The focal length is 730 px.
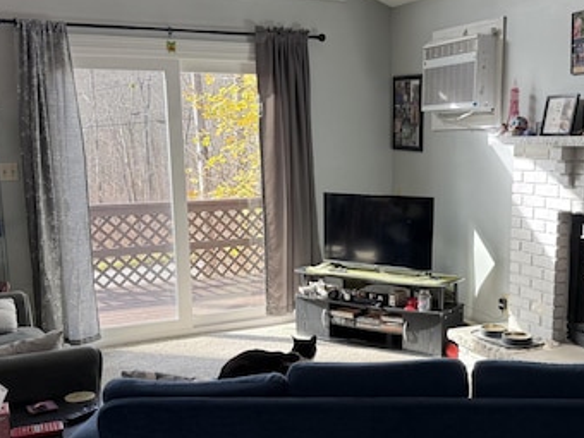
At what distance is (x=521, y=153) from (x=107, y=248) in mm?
3020

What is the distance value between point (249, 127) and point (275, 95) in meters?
0.33

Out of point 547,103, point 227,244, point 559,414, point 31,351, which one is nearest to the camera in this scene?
point 559,414

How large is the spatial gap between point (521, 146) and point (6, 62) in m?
3.38

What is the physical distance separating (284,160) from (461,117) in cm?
140

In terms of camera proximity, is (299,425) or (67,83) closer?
(299,425)

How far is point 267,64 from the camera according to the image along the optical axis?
18.5 ft

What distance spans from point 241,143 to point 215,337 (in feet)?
4.96

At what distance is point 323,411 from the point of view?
86.0 inches

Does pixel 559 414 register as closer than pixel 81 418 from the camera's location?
Yes

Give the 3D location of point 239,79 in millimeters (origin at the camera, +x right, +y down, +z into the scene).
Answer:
(-387, -1058, 5740)

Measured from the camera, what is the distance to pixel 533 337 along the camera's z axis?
4257 millimetres

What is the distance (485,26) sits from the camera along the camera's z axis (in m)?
4.98

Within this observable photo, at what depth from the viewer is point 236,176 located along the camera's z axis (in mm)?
5831

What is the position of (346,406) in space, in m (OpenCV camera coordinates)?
(0.16, 0.57, 2.18)

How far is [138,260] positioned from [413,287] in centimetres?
205

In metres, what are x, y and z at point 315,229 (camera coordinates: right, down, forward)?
(0.19, 0.09, 5.89)

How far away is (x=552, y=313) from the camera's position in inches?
167

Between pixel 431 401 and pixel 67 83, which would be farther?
pixel 67 83

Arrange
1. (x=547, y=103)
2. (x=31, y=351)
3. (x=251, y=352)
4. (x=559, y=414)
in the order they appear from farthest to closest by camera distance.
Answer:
1. (x=547, y=103)
2. (x=31, y=351)
3. (x=251, y=352)
4. (x=559, y=414)

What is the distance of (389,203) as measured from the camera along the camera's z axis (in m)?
5.25

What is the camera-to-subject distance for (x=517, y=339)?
415 cm

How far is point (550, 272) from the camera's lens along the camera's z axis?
426 centimetres
